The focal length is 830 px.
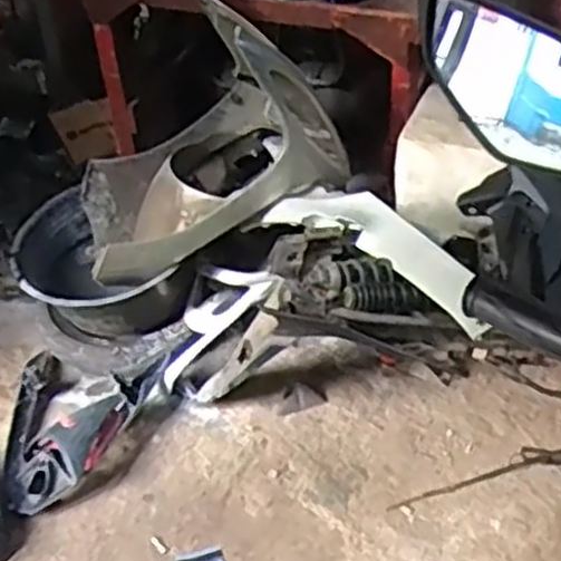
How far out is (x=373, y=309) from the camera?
4.709 ft

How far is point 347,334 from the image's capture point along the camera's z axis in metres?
1.457

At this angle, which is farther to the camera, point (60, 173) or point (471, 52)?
point (60, 173)

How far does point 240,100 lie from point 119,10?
1.296 ft

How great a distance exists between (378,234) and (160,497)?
670mm

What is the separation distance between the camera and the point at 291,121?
5.570 feet

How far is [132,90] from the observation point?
2.270 m

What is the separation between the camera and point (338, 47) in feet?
7.019

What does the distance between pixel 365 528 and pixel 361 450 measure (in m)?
0.180

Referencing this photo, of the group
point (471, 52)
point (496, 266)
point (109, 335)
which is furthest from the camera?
point (109, 335)

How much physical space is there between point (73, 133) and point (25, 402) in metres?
0.918

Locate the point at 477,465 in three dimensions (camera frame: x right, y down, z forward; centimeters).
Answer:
(38.9, 36.4, 165.2)

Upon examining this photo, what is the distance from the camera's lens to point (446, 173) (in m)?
1.724

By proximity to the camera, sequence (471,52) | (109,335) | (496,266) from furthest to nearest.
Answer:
1. (109,335)
2. (471,52)
3. (496,266)

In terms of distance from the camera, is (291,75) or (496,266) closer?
(496,266)

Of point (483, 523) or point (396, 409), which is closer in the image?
point (483, 523)

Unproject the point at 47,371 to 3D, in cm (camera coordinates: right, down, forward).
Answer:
(-52.3, 20.5, 186.2)

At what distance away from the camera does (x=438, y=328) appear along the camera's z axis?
145.7cm

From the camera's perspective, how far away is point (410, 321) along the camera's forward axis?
145.3cm

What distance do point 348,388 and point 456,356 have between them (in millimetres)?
416

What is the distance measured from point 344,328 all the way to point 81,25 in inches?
67.01

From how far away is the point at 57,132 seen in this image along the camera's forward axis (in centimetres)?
242.9

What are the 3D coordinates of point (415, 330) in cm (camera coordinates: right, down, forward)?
(23.6, 8.8, 145.7)
